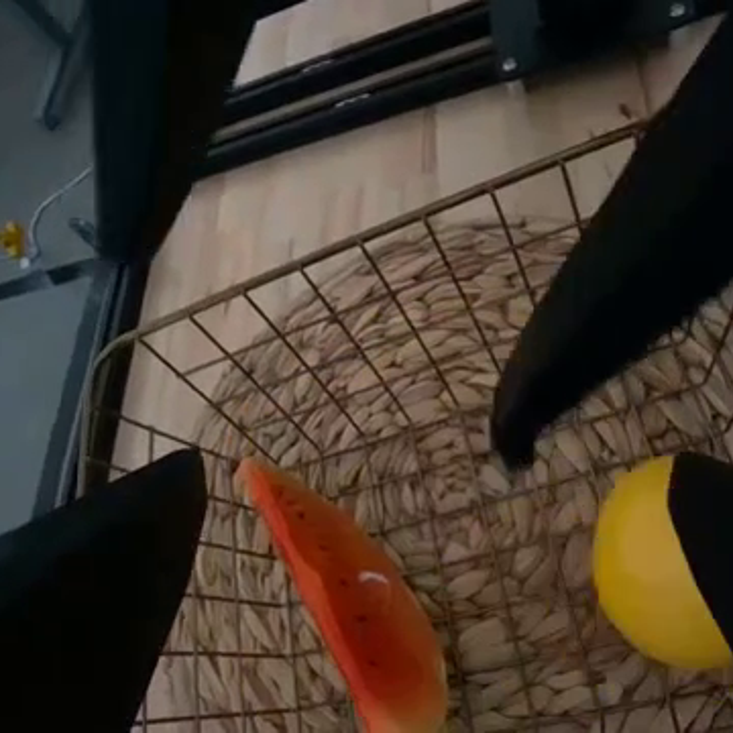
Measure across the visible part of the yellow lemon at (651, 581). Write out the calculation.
Real span ≈ 7.2 cm
Edges: (619, 474), (677, 667)
Span in the image = √((677 − 619)² + (667 − 474)²) = 202 px
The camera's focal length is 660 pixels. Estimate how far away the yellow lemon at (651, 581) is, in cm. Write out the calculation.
Distance from the camera = focal length × real span ÷ span in the image = 660 × 7.2 ÷ 202 = 23.5 cm
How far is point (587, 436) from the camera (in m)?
0.334
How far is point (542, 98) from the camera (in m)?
0.449
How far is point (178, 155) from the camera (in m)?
0.082
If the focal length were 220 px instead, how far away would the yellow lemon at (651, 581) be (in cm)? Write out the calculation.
Distance from the camera = focal length × real span ÷ span in the image = 220 × 7.2 ÷ 202 = 7.8 cm
